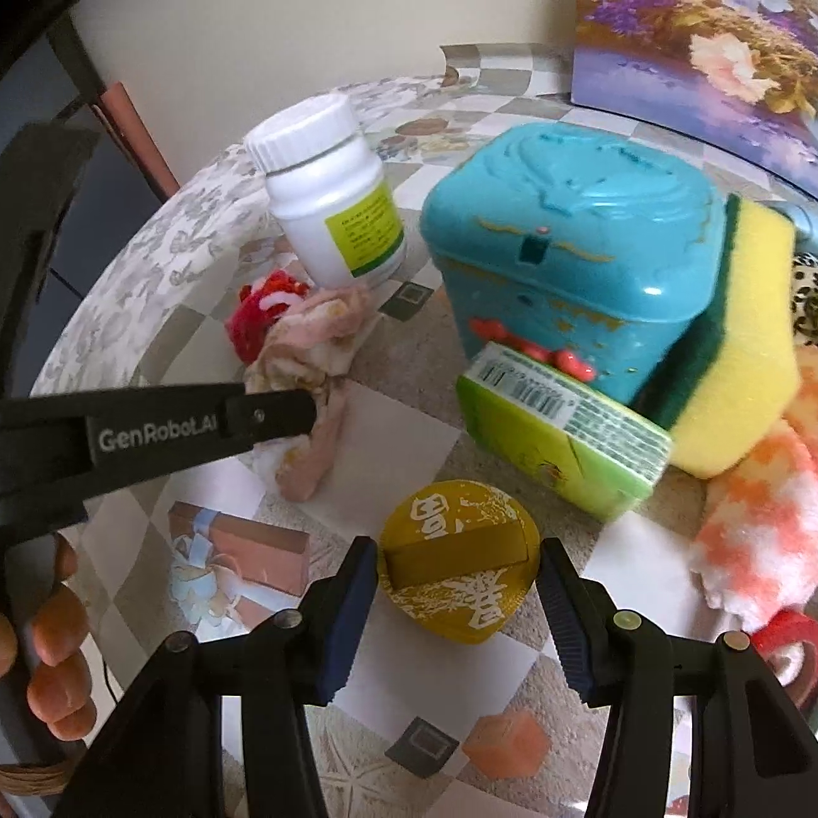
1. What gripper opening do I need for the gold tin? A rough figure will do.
50 millimeters
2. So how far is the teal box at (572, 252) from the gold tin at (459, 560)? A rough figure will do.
88 millimeters
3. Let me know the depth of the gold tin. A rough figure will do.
111 millimeters
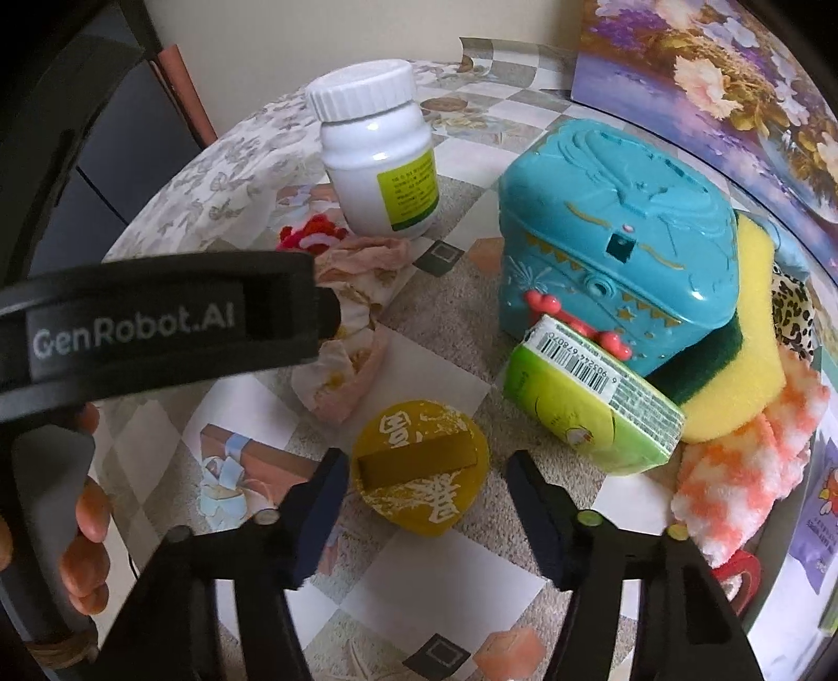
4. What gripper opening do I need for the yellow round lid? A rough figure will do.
51 millimeters
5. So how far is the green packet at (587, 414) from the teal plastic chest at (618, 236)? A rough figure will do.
55 millimeters
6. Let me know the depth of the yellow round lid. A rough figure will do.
113 millimeters
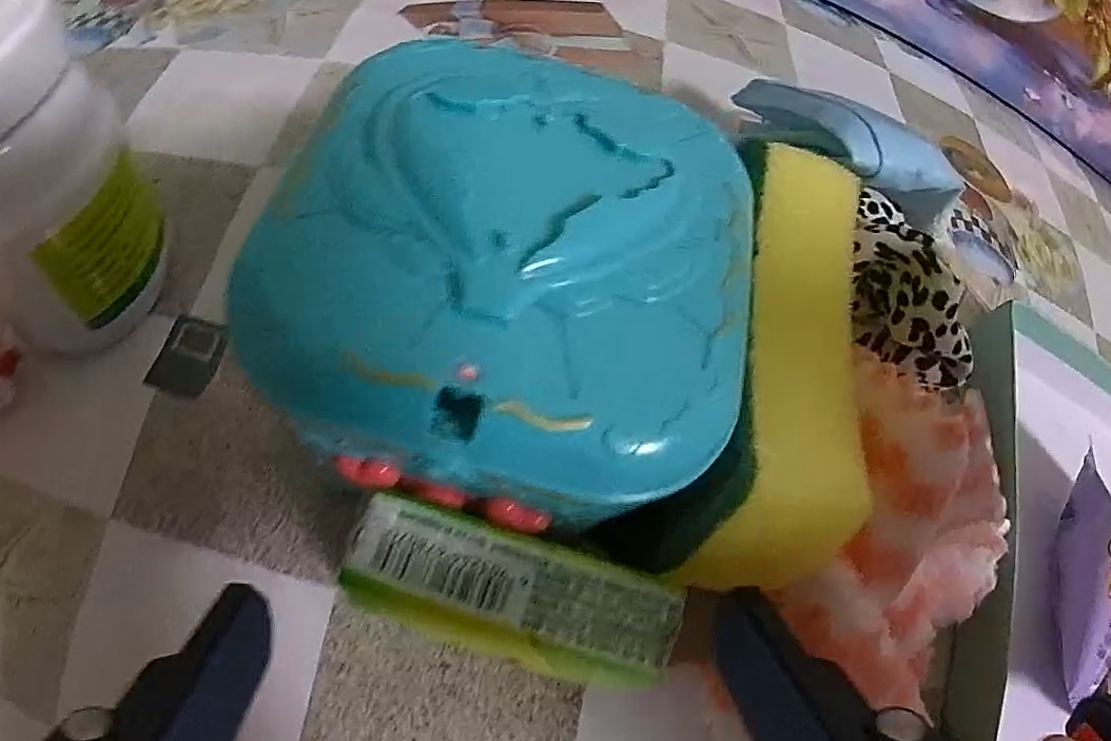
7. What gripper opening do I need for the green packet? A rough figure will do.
23 millimeters
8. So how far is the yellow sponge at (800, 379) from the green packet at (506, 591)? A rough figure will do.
66 millimeters
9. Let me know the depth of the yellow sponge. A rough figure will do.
109 millimeters
